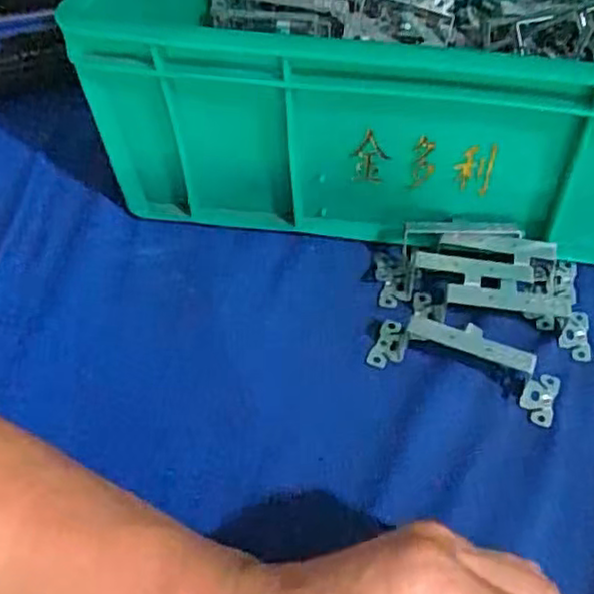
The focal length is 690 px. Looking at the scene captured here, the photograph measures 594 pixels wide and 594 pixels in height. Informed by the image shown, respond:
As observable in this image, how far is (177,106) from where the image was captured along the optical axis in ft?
1.252

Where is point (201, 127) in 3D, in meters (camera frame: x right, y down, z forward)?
(-0.053, -0.098, 0.397)

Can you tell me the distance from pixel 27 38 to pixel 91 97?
20.8cm

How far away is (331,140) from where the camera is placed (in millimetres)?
388

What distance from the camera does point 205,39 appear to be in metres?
0.334

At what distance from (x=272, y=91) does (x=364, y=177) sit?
0.269 feet

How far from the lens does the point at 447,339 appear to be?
36.8cm

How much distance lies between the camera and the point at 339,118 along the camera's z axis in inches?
14.55

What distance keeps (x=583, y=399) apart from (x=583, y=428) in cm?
1.7

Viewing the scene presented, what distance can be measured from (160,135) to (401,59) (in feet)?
0.506

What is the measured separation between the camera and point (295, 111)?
37.1cm

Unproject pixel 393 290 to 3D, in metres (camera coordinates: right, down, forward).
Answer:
(0.060, -0.005, 0.423)

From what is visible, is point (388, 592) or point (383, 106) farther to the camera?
point (383, 106)

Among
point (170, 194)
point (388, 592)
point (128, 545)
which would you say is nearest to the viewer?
point (388, 592)

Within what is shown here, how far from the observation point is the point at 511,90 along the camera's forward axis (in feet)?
1.095

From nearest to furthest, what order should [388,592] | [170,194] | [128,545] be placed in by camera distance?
[388,592] → [128,545] → [170,194]

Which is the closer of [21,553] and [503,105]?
[21,553]

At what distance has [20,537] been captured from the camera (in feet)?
0.947

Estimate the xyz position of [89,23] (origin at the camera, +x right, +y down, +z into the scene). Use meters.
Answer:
(-0.102, -0.137, 0.348)

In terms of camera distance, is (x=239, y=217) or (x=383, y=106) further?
(x=239, y=217)

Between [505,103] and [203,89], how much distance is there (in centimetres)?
15.8

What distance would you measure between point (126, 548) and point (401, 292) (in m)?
0.216

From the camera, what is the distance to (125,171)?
0.443m
